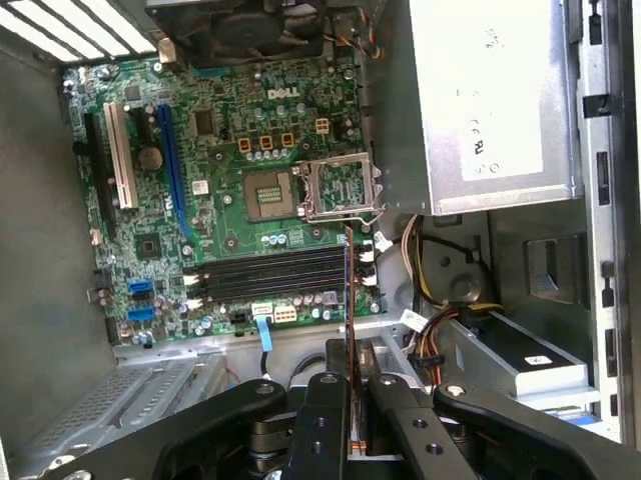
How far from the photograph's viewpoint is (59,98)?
0.33 metres

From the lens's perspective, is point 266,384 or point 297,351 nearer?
point 266,384

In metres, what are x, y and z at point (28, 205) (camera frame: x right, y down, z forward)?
(-0.207, -0.028, 0.276)

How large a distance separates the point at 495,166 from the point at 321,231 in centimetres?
17.2

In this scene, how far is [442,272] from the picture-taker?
0.36 m

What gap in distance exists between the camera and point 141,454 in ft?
0.26

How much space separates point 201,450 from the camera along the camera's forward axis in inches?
3.58

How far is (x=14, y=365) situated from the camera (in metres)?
0.24

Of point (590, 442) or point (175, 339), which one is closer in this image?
point (590, 442)

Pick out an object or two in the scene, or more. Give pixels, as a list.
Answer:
- stick (350, 285)

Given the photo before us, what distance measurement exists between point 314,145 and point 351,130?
33mm

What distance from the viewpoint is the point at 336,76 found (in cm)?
33.5

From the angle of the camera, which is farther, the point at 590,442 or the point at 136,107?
the point at 136,107

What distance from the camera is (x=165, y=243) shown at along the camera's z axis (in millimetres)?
344

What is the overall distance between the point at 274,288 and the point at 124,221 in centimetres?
14.1

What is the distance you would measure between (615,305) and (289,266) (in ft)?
0.75

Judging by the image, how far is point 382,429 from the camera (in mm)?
99

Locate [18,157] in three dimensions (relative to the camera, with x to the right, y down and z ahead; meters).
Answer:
(-0.211, -0.061, 0.272)
